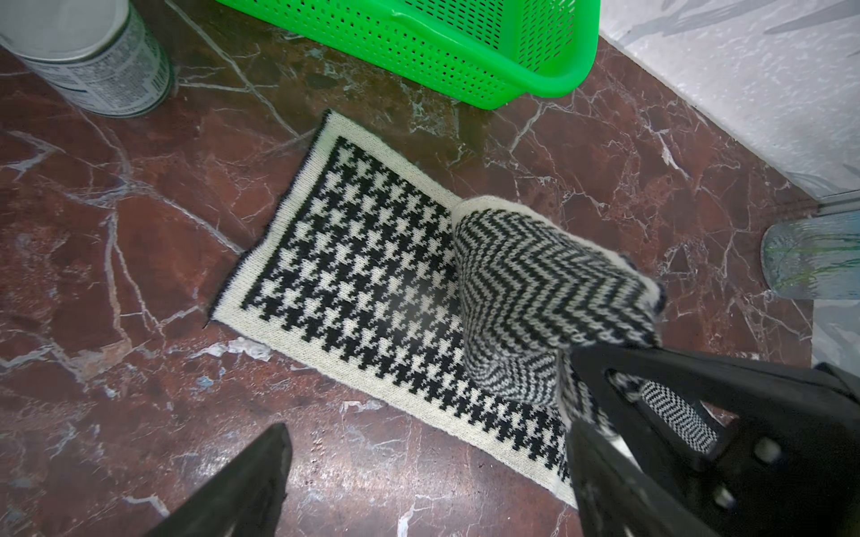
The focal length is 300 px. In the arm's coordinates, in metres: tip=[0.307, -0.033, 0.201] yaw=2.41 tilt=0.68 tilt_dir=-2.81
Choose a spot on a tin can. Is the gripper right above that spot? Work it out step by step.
Tin can: at (85, 43)
Spot straight below the gripper: (352, 351)
Error right in the picture ≈ -0.162 m
Error up in the picture ≈ 0.181 m
Picture right, in the arm's axes = (cos(yaw), sin(yaw)) = (cos(2.41), sin(2.41)) = (-0.744, 0.668)
Picture up, in the arm's axes = (-sin(yaw), cos(yaw)) = (-0.668, -0.744)
Move = error right × picture right + error up × picture up = -0.162 × (-0.744, 0.668) + 0.181 × (-0.668, -0.744) = (0.000, -0.243) m
New position = tip + move = (0.307, -0.033) + (0.000, -0.243) = (0.307, -0.276) m
Length of the move = √(0.000² + (-0.243)²) = 0.243 m
Lined up (within 0.02 m)? 0.243 ≥ 0.02, so no
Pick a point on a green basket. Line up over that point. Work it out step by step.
Green basket: at (485, 51)
Spot straight below the gripper: (352, 351)
Error right in the picture ≈ 0.080 m
Error up in the picture ≈ 0.215 m
Picture right, in the arm's axes = (cos(yaw), sin(yaw)) = (cos(2.41), sin(2.41)) = (-0.744, 0.668)
Picture up, in the arm's axes = (-sin(yaw), cos(yaw)) = (-0.668, -0.744)
Move = error right × picture right + error up × picture up = 0.080 × (-0.744, 0.668) + 0.215 × (-0.668, -0.744) = (-0.203, -0.107) m
New position = tip + move = (0.307, -0.033) + (-0.203, -0.107) = (0.104, -0.140) m
Length of the move = √((-0.203)² + (-0.107)²) = 0.229 m
Lined up before moving (within 0.02 m)? 0.229 ≥ 0.02, so no
